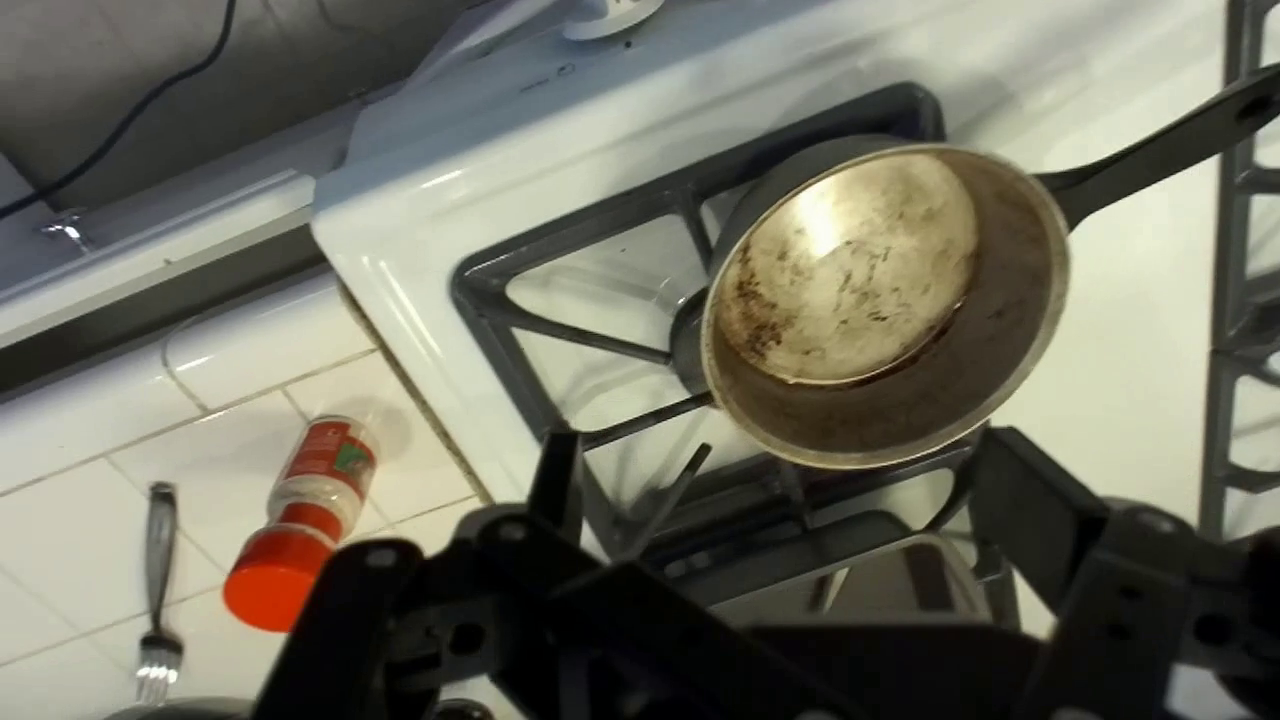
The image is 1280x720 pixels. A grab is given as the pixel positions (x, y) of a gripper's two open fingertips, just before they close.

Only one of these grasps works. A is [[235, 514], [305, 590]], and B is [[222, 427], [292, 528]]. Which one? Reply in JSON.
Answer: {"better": "A", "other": "finger_hits_object"}

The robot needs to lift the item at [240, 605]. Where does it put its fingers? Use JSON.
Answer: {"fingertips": [[222, 530], [330, 557]]}

